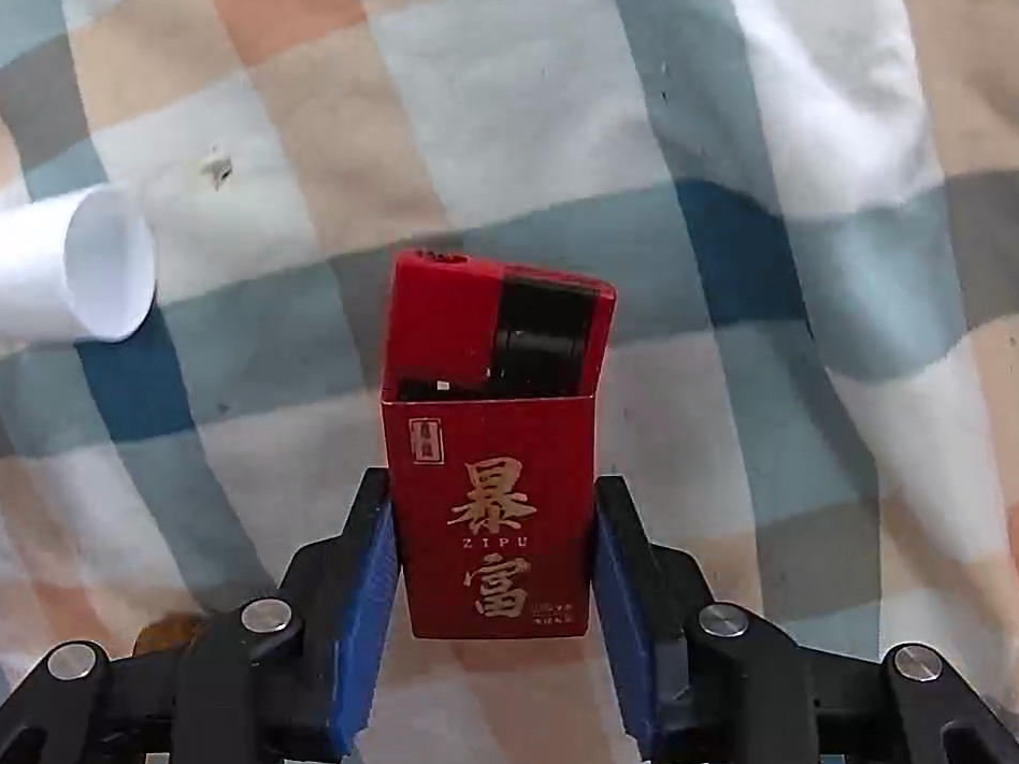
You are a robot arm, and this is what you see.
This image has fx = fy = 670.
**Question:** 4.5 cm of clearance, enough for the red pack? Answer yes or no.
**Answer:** yes

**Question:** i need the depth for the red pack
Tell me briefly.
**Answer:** Around 10.7 cm.

